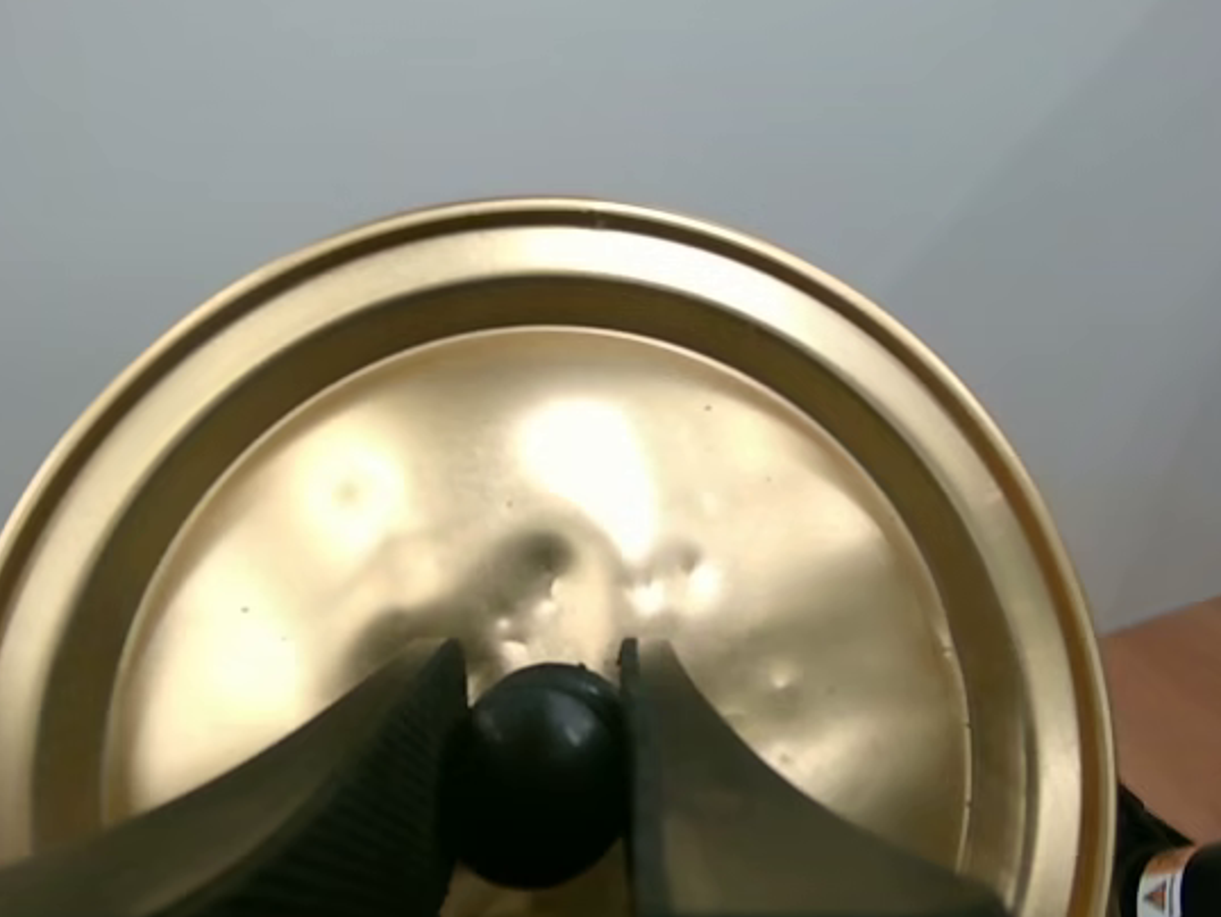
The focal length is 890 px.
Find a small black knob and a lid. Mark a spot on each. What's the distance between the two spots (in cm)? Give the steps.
Small black knob: at (534, 806), depth ≈ 11.2 cm
Lid: at (527, 432), depth ≈ 15.3 cm
Gap across the image ≈ 4.9 cm
Depth gap = 15.3 - 11.2 = 4.1 cm
Straight-line distance = sqrt(gap across the image^2 + depth gap^2) = sqrt(4.9^2 + 4.1^2) = 6.4 cm
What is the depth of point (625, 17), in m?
0.416
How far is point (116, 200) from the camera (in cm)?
38.0
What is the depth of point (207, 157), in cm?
38.4
